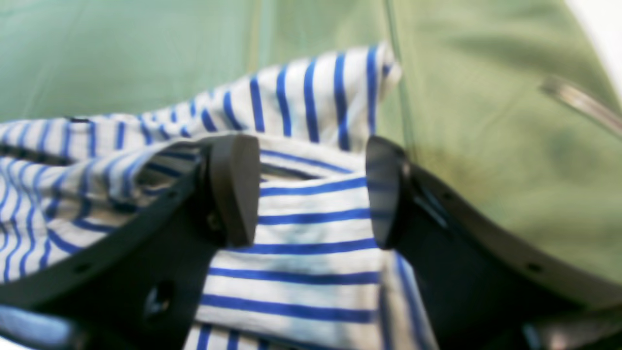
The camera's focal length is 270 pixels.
For point (574, 306) versus point (573, 119), closer to the camera is point (574, 306).
The camera sees point (281, 181) at a depth of 7.8 inches.
Going straight from point (574, 306) to point (281, 181) covers 6.7 inches.
The distance between the lens and point (233, 44) is 10.8 inches.
